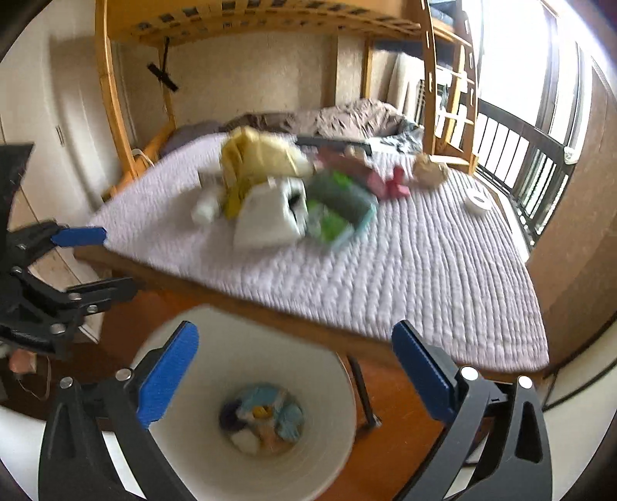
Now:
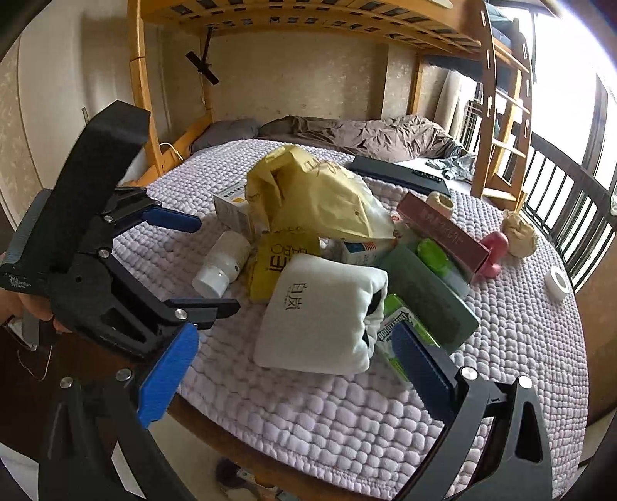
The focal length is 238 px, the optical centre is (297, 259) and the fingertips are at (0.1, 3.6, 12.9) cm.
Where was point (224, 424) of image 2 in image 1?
[217, 284]
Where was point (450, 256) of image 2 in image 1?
[355, 179]
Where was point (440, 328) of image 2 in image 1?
[348, 215]
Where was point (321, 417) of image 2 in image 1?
[277, 270]
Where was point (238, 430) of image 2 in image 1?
[226, 285]
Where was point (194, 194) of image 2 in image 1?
[180, 175]
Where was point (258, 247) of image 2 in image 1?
[230, 190]
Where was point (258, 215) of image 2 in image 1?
[229, 171]
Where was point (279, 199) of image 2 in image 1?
[240, 159]
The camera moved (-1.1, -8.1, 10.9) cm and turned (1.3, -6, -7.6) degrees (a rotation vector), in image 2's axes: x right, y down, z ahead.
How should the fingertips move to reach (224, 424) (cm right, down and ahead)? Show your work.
In image 1: (217, 284)
Lens distortion: too large to triangulate
Depth: about 11.5 cm
Right of the camera: about -4.5 cm
Down from the camera: about 10.1 cm
From the fingertips = (right, down, depth) - fingertips = (-4.5, 10.1, 11.5) - (0.1, 3.6, 12.9) = (-4.6, 6.5, -1.4) cm
Would the fingertips close on that exact spot? no
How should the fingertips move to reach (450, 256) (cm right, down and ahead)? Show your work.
In image 1: (355, 179)
Lens distortion: too large to triangulate
Depth: about 15.1 cm
Right of the camera: about 11.4 cm
Down from the camera: about -0.2 cm
From the fingertips = (right, down, depth) - fingertips = (11.4, -0.2, 15.1) - (0.1, 3.6, 12.9) = (11.3, -3.8, 2.2) cm
Would the fingertips close on that exact spot? no
